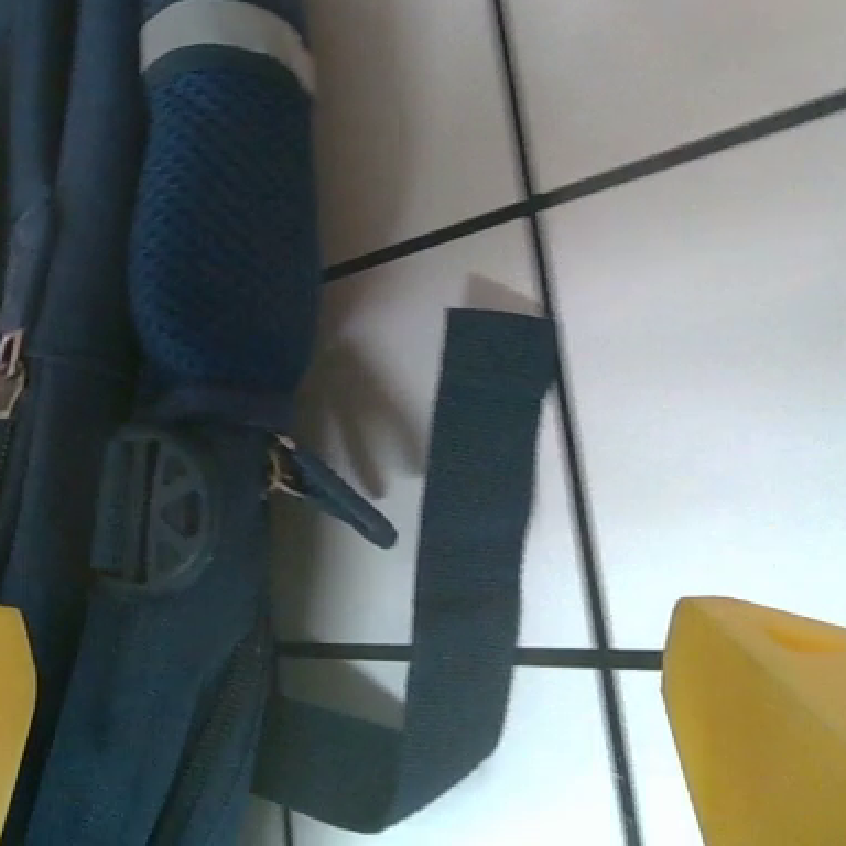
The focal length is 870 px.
If the black strap at (470, 518) were knocked directly away from the round buckle at (161, 505), would it slide toward the right or left edge of the picture?
right
If the photo were rotated 180 degrees, would the black strap at (470, 518) be to the left or right of the round buckle at (161, 505)?
left
